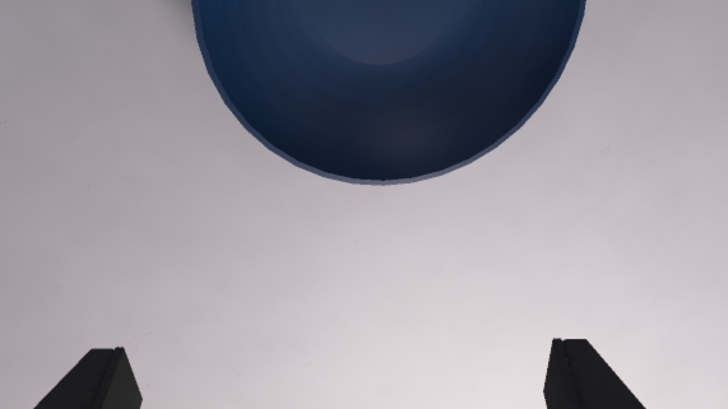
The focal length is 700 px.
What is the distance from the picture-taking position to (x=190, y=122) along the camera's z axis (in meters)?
0.379

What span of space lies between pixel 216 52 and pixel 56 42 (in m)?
0.086

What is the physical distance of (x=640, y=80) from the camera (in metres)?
0.408

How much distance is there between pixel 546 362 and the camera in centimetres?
51.5

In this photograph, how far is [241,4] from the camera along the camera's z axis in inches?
13.13

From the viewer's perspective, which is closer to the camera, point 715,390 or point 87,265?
point 87,265

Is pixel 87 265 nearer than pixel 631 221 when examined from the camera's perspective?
Yes

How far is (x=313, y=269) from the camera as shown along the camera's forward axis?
1.443 ft

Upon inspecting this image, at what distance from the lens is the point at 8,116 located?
14.26 inches

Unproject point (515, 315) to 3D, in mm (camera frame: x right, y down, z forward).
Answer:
(106, 77, 486)

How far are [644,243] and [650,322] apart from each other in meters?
0.075

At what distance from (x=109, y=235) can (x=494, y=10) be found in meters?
0.247

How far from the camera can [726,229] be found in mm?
477

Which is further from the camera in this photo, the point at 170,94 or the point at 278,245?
the point at 278,245

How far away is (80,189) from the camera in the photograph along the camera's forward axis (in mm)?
388

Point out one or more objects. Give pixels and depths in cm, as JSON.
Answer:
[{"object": "bowl", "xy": [385, 66], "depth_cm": 37.5}]

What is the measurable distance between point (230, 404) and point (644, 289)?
0.301 metres

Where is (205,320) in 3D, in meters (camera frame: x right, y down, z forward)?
(-0.100, 0.073, 0.447)
